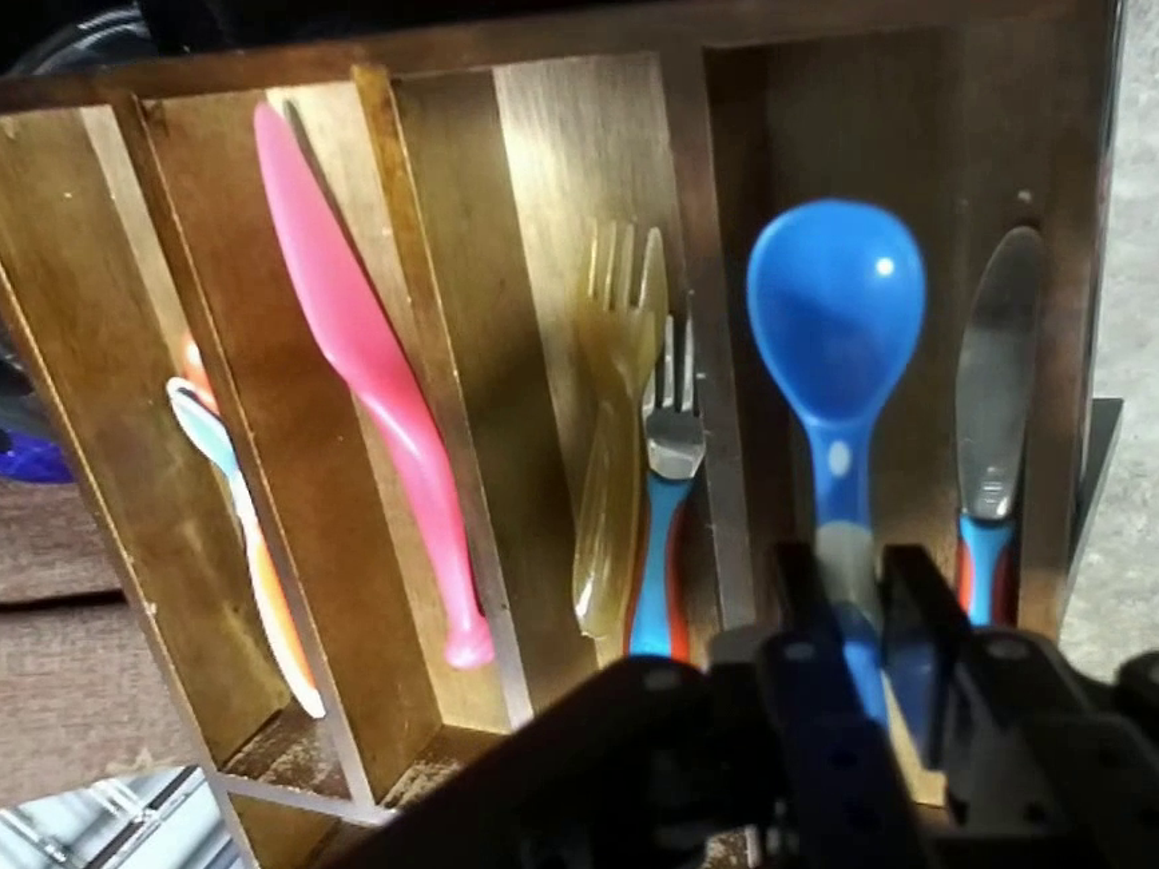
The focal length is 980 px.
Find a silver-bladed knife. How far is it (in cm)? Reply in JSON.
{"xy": [1000, 381], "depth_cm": 21.5}
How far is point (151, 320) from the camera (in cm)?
32.1
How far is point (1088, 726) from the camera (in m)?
0.103
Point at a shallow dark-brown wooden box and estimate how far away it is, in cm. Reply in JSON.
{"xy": [469, 229], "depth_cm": 23.9}
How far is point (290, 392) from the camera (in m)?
0.284
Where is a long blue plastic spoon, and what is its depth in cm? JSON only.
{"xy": [841, 415], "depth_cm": 15.8}
